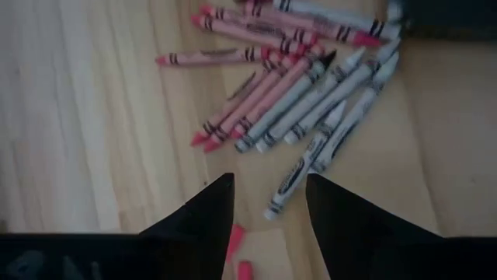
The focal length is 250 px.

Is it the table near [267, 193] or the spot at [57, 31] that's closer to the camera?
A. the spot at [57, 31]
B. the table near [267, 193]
B
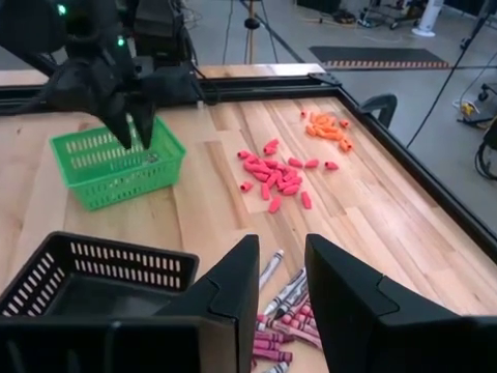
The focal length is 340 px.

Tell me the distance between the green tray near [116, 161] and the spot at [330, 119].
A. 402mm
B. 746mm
A
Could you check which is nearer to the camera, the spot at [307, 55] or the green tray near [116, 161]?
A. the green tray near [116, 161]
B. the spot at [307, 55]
A
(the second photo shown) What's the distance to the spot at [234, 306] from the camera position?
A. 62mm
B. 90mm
A
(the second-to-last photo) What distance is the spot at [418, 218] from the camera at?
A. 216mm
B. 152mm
B
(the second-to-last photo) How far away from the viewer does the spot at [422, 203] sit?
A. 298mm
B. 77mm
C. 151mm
C
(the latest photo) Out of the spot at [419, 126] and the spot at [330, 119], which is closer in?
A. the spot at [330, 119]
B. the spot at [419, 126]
A
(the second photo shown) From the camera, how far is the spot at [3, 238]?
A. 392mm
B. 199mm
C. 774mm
A
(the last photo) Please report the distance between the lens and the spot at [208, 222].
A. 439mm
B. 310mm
A
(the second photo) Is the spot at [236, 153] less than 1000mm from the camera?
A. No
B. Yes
B
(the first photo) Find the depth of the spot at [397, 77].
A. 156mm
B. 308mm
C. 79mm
A
